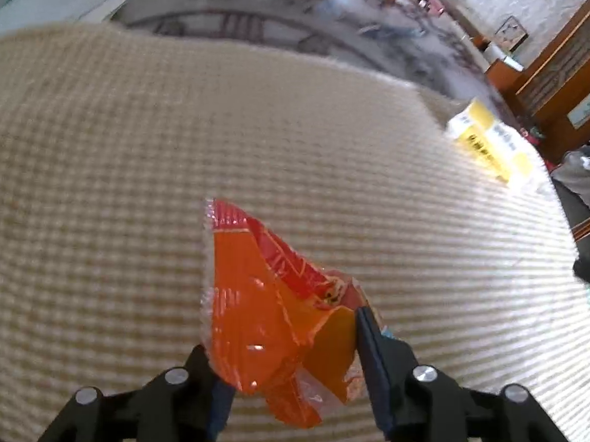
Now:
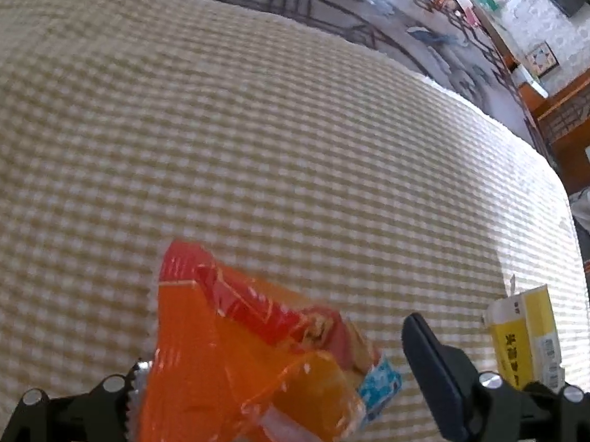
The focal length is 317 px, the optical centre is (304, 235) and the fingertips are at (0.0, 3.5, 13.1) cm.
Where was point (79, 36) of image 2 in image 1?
[56, 90]
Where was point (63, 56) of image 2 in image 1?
[46, 110]
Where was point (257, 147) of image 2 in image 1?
[223, 166]
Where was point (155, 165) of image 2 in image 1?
[137, 193]
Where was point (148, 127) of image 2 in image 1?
[128, 163]
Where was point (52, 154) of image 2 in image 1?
[49, 197]
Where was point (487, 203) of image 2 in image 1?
[452, 181]
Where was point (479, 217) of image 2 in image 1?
[447, 195]
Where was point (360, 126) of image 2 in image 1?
[321, 131]
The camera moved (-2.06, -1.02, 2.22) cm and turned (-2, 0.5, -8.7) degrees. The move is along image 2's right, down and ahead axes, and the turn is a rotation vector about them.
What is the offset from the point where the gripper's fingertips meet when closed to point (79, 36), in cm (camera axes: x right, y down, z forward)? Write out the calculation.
In image 1: (56, 90)
Lens distortion: too large to triangulate
Estimated depth: about 15.0 cm
Right of the camera: about -16.3 cm
Down from the camera: about -14.4 cm
From the fingertips = (right, down, depth) - fingertips = (-16.3, -14.4, 15.0) - (0.0, 3.5, 13.1) = (-16.3, -17.9, 1.9) cm
Between the fingers? no
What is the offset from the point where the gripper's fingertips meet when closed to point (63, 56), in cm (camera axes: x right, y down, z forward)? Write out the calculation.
In image 1: (46, 110)
Lens distortion: too large to triangulate
Estimated depth: about 14.0 cm
Right of the camera: about -16.2 cm
Down from the camera: about -12.1 cm
From the fingertips = (right, down, depth) - fingertips = (-16.2, -12.1, 14.0) - (0.0, 3.5, 13.1) = (-16.2, -15.6, 0.9) cm
Between the fingers? no
